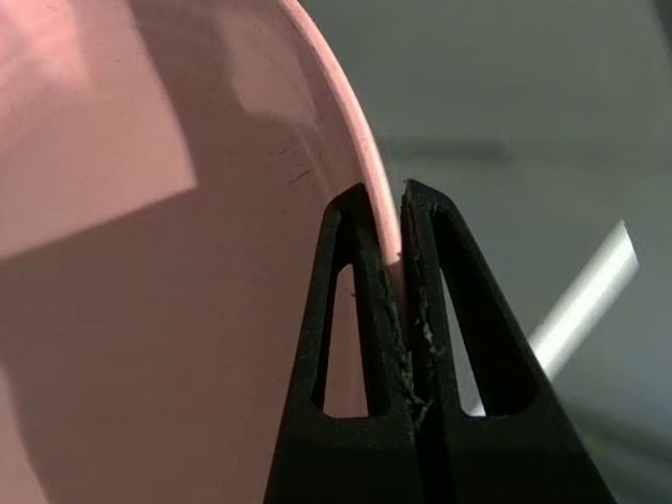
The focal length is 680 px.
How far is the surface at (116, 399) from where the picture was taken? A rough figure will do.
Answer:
0.18 metres
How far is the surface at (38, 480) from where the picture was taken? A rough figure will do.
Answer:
0.19 metres
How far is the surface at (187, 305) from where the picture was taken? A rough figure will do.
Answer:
0.17 metres
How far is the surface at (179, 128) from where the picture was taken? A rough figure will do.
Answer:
0.17 metres
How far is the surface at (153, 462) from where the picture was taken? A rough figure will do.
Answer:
0.17 metres
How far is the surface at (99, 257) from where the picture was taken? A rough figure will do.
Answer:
0.18 metres
